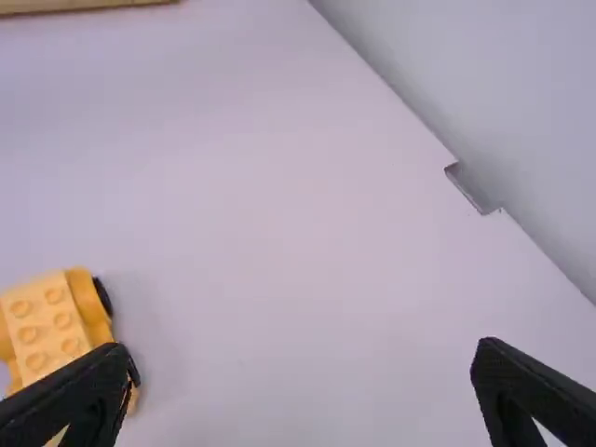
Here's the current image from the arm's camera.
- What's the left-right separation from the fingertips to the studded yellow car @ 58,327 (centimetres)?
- 13.2 cm to the left
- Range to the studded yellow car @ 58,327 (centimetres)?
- 19.6 cm
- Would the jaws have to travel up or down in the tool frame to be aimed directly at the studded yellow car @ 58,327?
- down
